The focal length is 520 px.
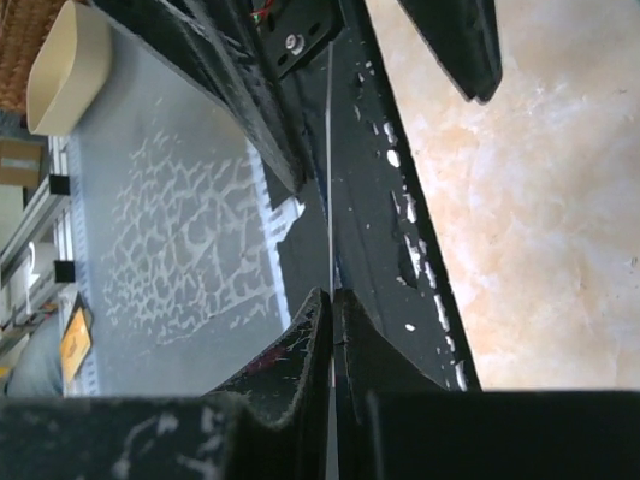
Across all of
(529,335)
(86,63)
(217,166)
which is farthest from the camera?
(86,63)

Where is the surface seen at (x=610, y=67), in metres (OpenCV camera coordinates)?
(0.122, -0.072, 0.208)

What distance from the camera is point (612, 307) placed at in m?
0.20

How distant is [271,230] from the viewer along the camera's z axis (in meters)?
0.37

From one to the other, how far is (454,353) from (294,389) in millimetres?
198

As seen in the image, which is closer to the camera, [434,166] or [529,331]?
[529,331]

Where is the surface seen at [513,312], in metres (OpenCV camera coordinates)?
(0.090, 0.034, 0.238)

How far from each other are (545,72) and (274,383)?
0.685 feet

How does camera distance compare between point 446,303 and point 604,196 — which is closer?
point 604,196

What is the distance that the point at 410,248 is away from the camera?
28.3 cm

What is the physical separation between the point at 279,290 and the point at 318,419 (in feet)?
0.96

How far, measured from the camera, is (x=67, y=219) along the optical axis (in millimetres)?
710

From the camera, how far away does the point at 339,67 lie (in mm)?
329

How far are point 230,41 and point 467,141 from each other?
0.19 m

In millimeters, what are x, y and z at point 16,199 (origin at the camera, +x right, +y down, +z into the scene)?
(-2074, -282, 3657)

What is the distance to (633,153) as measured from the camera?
0.658ft

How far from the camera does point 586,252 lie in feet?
0.70

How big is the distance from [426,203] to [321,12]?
0.490 feet

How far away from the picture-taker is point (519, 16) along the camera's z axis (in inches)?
9.43

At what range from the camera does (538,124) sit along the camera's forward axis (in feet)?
0.76

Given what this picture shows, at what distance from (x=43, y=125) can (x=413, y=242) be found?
57.5 cm

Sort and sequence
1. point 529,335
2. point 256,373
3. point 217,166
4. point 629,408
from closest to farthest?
point 629,408 → point 256,373 → point 529,335 → point 217,166

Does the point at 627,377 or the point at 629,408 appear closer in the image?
the point at 629,408
